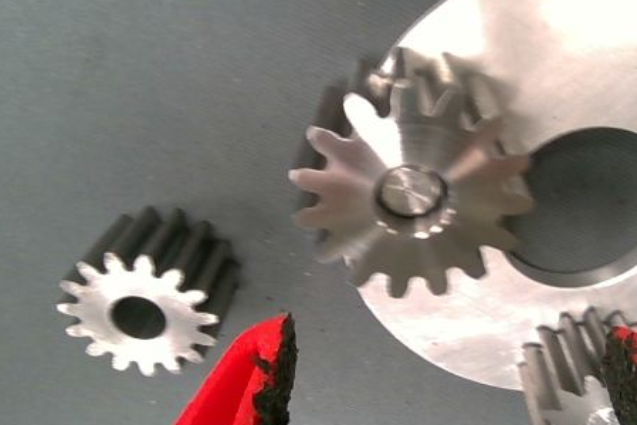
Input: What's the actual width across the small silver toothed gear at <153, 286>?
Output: The small silver toothed gear at <153, 286> has a width of 42 millimeters.
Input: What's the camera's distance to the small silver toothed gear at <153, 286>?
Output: The small silver toothed gear at <153, 286> appears at a camera distance of 146 millimeters.
